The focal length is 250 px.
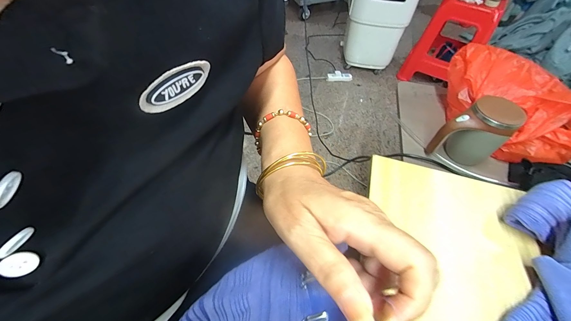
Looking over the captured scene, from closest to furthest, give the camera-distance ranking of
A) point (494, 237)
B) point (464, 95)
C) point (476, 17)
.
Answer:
point (494, 237), point (464, 95), point (476, 17)

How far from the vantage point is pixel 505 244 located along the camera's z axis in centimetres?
27.2

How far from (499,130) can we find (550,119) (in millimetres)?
144

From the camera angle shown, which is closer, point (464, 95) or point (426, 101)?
point (464, 95)

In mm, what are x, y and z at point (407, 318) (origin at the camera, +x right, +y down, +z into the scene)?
(61, 78, 124)

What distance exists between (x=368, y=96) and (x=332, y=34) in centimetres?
77.2

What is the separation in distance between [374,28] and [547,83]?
48.79 inches

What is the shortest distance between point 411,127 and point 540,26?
1.89m

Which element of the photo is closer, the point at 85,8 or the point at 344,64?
the point at 85,8

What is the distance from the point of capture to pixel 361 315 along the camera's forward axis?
0.396ft

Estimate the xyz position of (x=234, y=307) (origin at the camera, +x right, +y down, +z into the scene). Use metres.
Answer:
(-0.033, 0.097, 0.166)

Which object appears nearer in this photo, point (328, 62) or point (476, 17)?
point (476, 17)

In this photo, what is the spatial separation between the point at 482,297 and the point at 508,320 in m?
0.03

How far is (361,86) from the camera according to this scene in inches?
65.88

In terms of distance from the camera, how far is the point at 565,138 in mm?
516

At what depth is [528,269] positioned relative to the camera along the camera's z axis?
25.4cm

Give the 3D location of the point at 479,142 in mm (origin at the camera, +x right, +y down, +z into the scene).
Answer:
(388, -37, 503)

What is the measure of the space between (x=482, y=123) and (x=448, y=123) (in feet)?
0.19

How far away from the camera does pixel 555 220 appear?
0.26m

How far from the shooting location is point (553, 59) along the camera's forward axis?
1526 millimetres

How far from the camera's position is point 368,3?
4.511ft

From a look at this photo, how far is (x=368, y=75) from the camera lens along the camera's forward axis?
1736 mm

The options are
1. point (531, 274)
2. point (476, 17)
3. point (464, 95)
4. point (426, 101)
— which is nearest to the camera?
point (531, 274)
